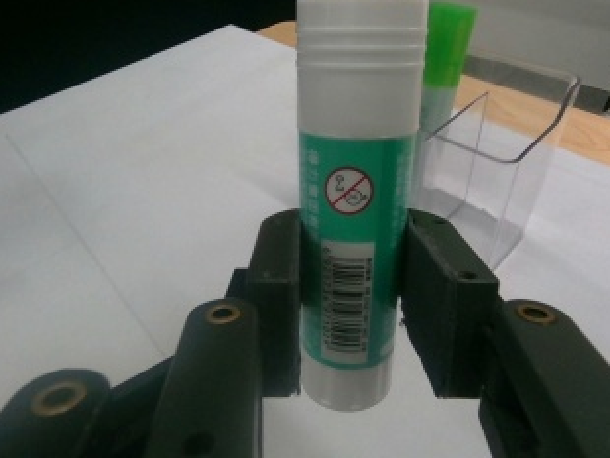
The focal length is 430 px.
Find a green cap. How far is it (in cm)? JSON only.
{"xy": [451, 18], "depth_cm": 21.3}
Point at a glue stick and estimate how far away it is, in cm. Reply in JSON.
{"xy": [359, 28], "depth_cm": 7.3}
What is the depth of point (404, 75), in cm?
7.8
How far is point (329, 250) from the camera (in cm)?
8.9
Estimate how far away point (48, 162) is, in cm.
36.5
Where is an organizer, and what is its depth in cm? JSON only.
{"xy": [463, 197], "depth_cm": 20.4}
